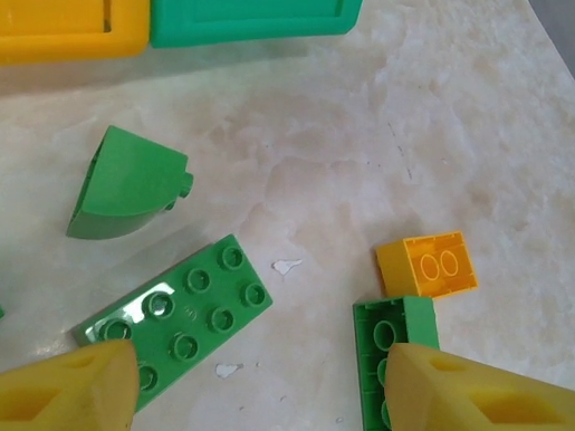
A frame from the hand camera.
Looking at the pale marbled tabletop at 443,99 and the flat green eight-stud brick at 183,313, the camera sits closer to the flat green eight-stud brick.
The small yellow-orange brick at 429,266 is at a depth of 227 millimeters.
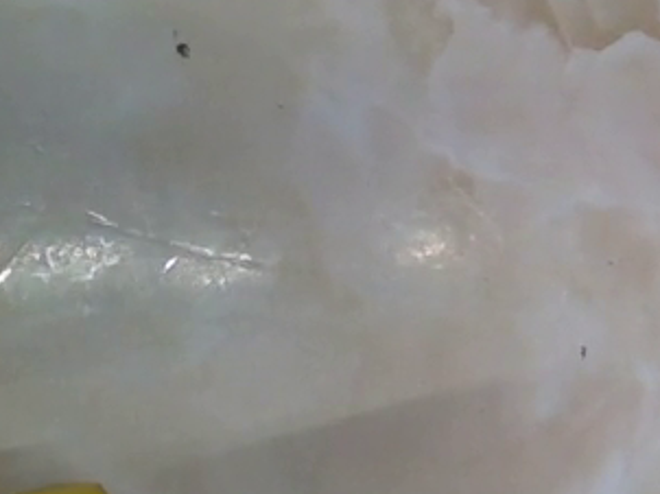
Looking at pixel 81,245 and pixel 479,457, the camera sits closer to pixel 81,245.
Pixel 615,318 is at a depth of 158 millimeters.
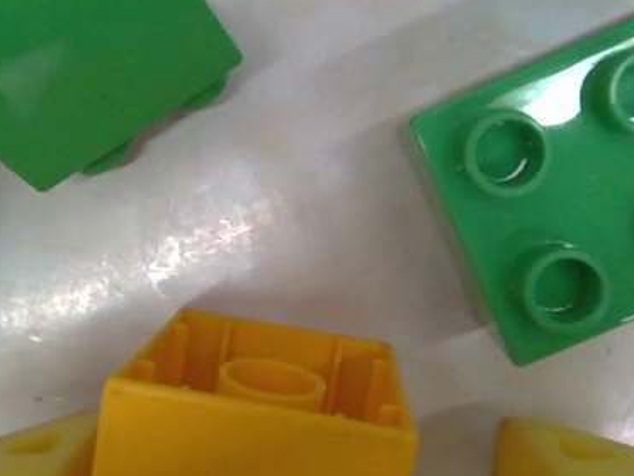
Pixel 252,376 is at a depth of 77 millimeters.
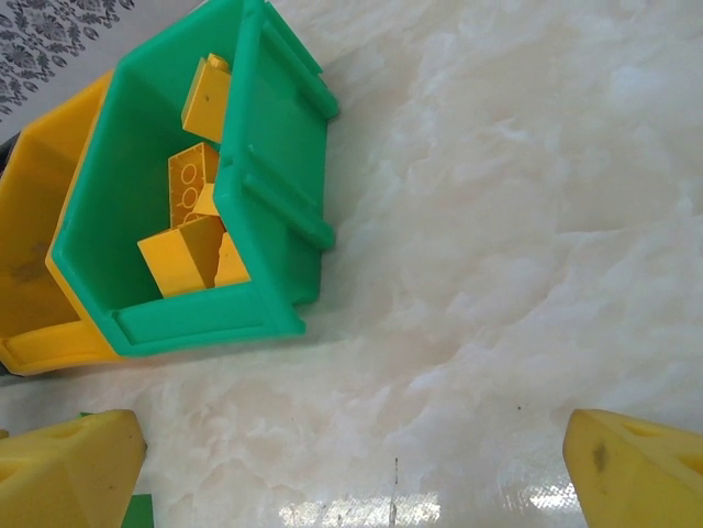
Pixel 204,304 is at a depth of 198 millimeters.
